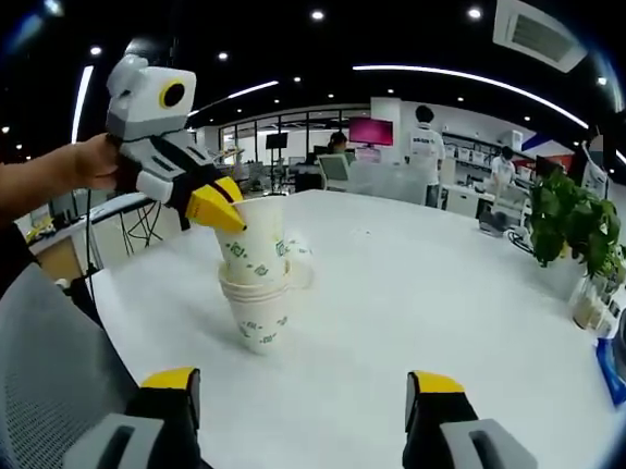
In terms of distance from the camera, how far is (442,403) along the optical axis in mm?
62

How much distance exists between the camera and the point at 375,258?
0.399 metres

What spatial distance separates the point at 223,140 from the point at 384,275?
5.676 meters

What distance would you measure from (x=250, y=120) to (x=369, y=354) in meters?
5.659

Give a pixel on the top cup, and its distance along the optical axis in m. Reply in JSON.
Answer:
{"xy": [254, 247], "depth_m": 0.179}

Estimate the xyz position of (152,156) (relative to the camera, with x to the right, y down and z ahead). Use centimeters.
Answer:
(-13.4, -7.1, 15.3)

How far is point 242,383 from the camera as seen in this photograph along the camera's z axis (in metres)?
0.178

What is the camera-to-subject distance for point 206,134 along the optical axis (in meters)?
4.731

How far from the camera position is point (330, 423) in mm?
144

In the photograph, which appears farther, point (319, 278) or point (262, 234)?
point (319, 278)

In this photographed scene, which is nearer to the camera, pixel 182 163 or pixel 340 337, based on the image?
pixel 182 163

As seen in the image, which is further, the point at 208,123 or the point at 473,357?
the point at 208,123

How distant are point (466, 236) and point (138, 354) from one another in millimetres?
706

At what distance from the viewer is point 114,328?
21.2 cm

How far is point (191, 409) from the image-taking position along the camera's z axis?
55 millimetres

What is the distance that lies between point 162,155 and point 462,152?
518.7 centimetres

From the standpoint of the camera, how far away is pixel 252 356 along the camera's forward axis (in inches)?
8.27

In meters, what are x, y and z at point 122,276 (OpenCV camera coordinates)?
(-0.366, 0.073, 0.324)
